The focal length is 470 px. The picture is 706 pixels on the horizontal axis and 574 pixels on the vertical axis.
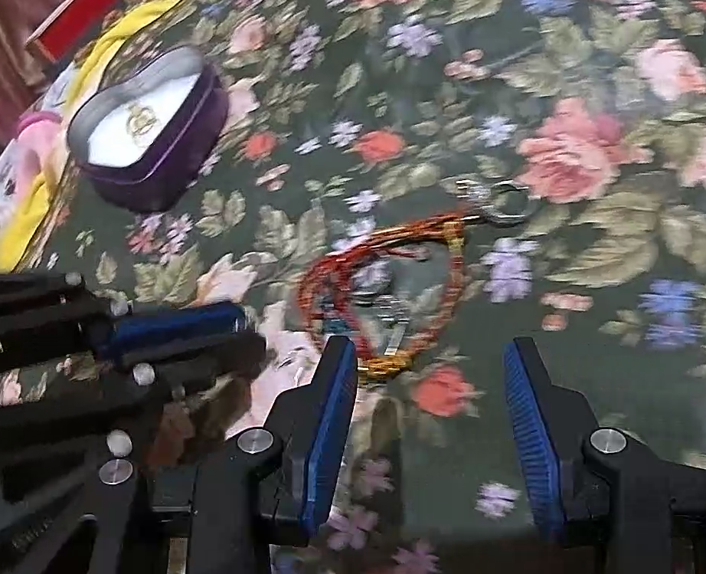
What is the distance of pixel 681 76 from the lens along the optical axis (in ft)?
0.506

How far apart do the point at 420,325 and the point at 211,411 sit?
85 mm

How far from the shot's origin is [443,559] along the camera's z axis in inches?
4.30

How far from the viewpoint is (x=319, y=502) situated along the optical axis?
76 millimetres

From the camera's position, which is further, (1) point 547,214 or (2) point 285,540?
(1) point 547,214

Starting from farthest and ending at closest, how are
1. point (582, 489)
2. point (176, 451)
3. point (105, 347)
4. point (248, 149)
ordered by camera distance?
1. point (248, 149)
2. point (176, 451)
3. point (105, 347)
4. point (582, 489)

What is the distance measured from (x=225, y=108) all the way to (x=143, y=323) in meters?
0.150

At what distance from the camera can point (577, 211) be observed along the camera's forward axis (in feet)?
0.506

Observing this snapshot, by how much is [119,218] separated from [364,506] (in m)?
0.195

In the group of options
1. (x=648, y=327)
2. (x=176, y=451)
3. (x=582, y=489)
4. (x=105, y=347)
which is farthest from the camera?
(x=176, y=451)

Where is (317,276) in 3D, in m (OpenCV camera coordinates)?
(-0.014, -0.004, 0.186)

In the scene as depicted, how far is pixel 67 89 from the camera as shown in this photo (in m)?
0.702

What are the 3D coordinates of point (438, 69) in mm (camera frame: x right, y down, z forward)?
(39, -103, 205)

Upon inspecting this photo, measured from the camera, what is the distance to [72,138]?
0.791 feet

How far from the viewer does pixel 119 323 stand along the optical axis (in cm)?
15.1

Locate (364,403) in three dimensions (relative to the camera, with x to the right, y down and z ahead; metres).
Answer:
(0.003, 0.040, 0.159)

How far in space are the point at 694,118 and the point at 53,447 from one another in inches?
9.81

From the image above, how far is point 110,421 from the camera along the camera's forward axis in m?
0.119

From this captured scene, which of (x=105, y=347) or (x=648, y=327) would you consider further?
(x=105, y=347)

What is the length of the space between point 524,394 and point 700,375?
45 millimetres

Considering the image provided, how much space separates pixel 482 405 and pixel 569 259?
0.186ft

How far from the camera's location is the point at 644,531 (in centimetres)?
5.3
